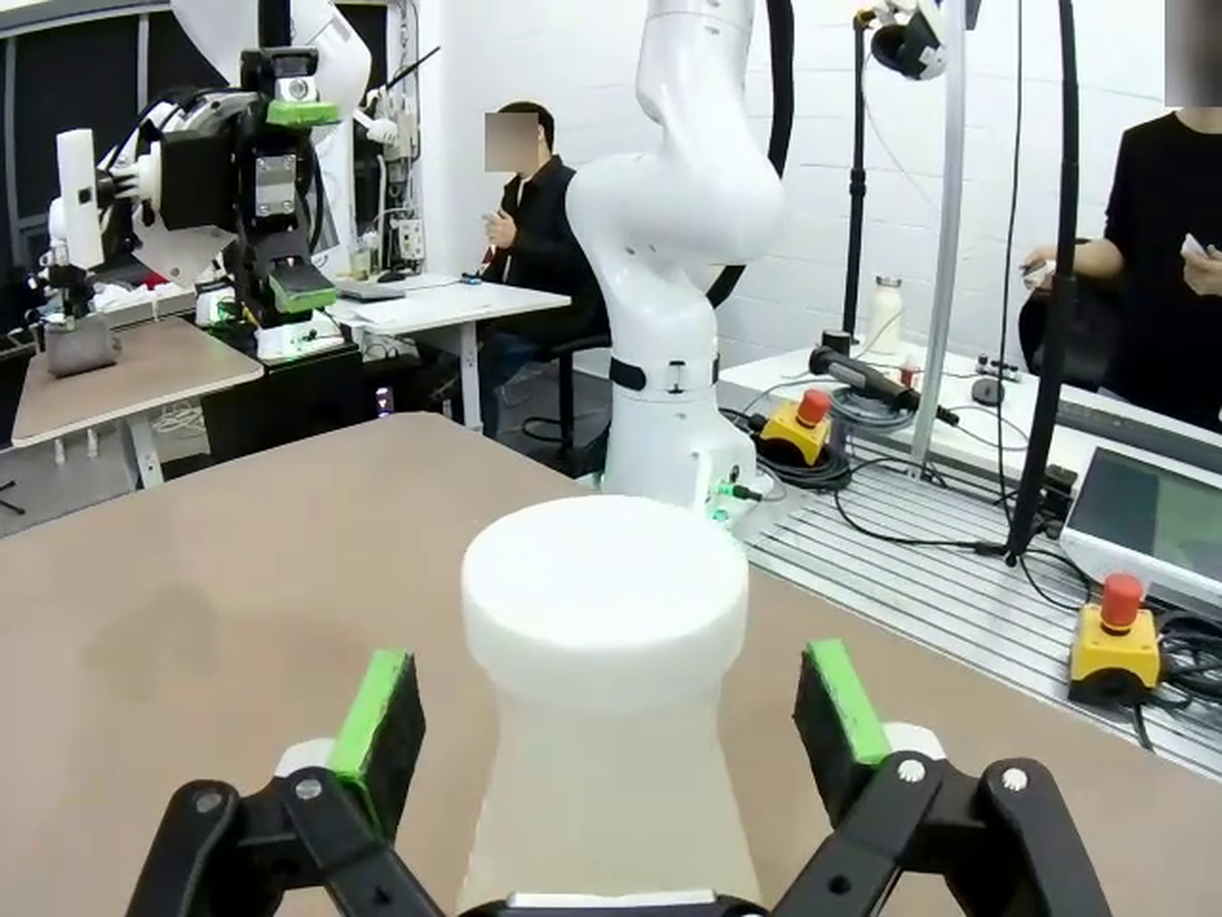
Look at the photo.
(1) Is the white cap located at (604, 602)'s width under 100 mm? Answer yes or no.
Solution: Yes.
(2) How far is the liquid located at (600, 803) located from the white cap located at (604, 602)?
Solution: 40 mm.
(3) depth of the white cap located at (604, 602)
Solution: 112 mm.
